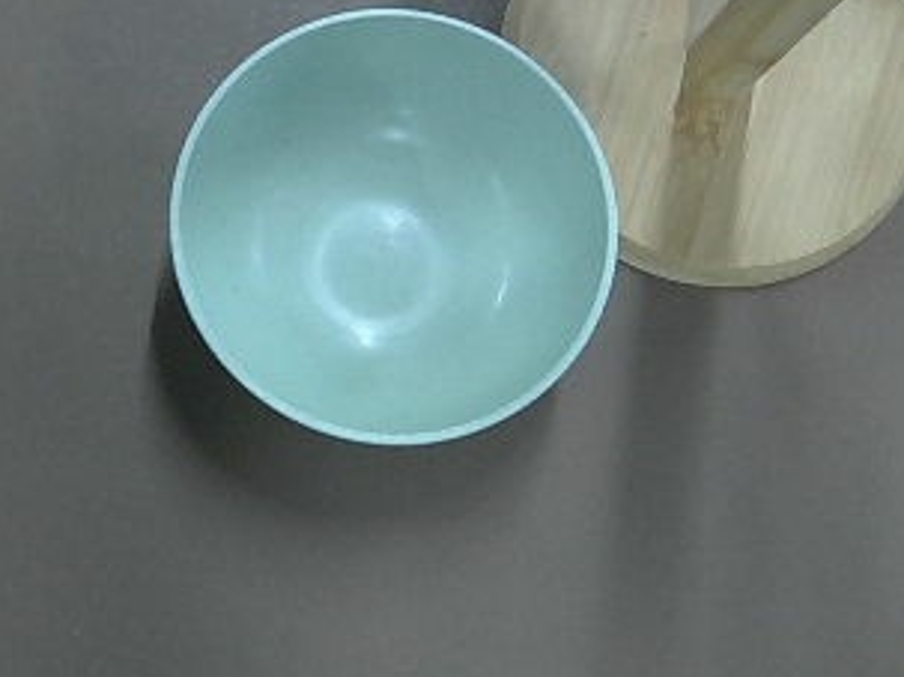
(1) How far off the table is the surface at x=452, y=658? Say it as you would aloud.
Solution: zero centimetres
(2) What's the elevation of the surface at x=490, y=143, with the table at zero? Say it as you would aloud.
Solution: three centimetres
